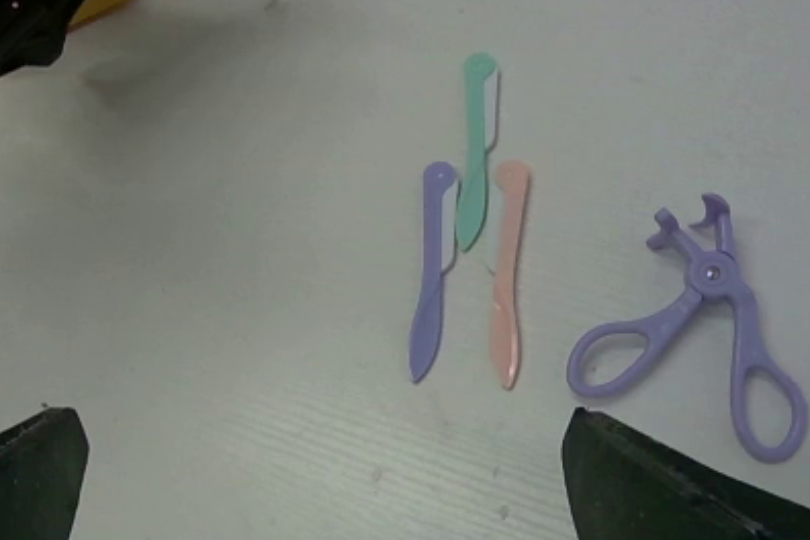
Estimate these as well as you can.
State whether the purple stick at pixel (432, 301) appears left or right of the gripper. -> Right.
Quick one: lateral offset from the jaws to the teal stick at pixel (479, 154), in m? -> Right: 0.073 meters.
Where does the pink stick at pixel (506, 277) sit laterally compared with the fingertips, in m? -> Right: 0.079 meters.
What's the distance from my viewpoint to the purple stick at pixel (432, 301), in m? -> Around 0.350 meters.
From the fingertips, how far forward (along the gripper axis) is the pink stick at pixel (506, 277), in m? -> Around 0.155 meters.
How far must the jaws travel forward to reach the level of the teal stick at pixel (479, 154), in m? -> Around 0.217 meters.
